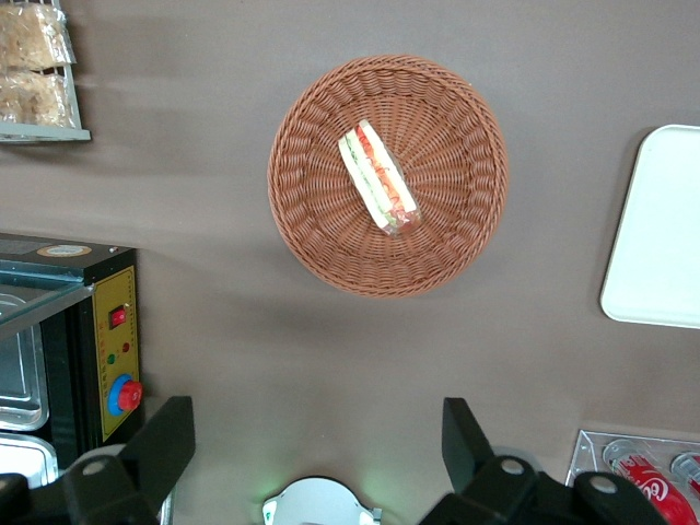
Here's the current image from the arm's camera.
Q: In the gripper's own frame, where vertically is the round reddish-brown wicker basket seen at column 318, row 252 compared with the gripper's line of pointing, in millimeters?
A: up 6 millimetres
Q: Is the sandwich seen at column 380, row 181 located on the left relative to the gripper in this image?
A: nope
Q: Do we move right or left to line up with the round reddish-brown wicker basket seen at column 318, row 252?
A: left
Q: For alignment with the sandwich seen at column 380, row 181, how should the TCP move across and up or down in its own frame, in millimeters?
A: right 45 millimetres; up 97 millimetres
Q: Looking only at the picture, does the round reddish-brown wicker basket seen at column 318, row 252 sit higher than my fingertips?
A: yep
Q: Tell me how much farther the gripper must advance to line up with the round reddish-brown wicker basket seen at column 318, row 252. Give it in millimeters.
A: 413 millimetres
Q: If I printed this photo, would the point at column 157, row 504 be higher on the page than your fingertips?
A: nope
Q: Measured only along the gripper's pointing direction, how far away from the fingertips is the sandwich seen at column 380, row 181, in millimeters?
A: 337 millimetres
